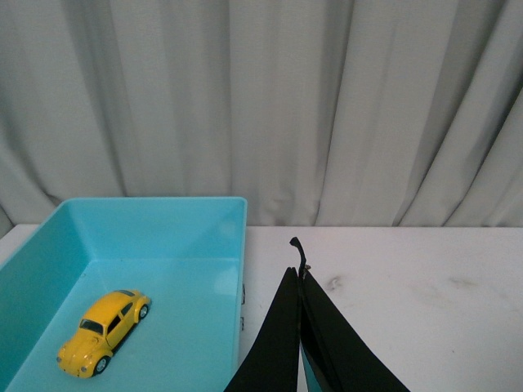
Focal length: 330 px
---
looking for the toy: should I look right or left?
left
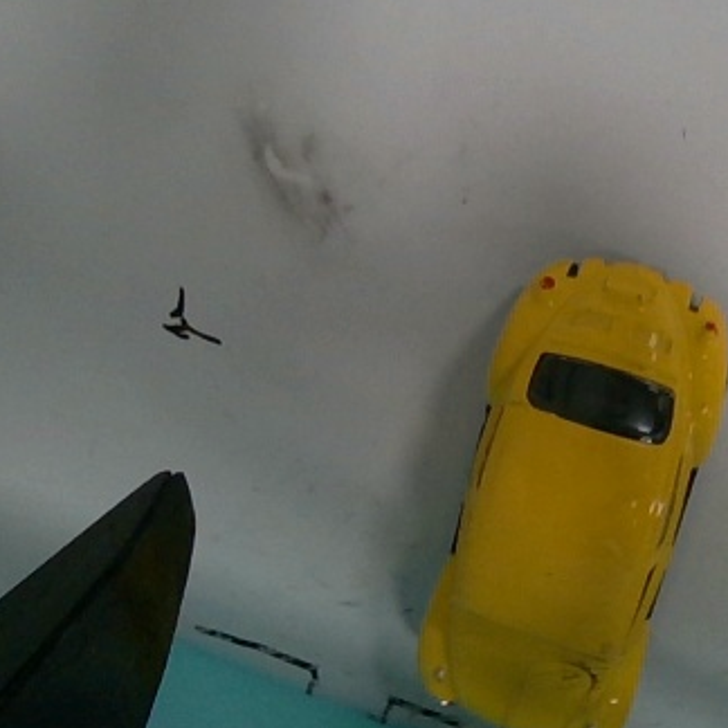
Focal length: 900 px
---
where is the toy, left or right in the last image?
right
